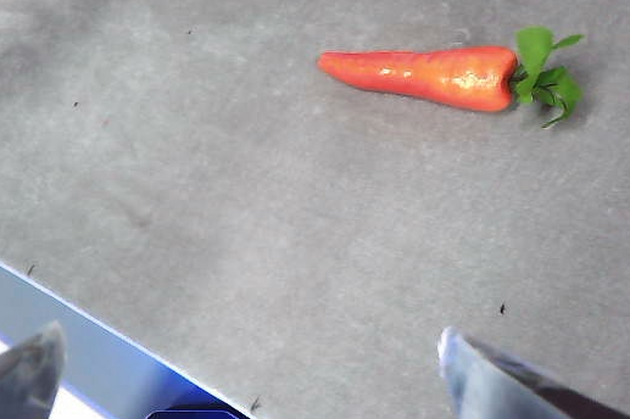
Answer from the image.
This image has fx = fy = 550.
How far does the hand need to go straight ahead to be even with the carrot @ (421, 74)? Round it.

27 cm.

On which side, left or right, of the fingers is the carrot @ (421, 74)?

Right.

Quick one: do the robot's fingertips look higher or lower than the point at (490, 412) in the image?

Higher.

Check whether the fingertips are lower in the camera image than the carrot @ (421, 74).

Yes.

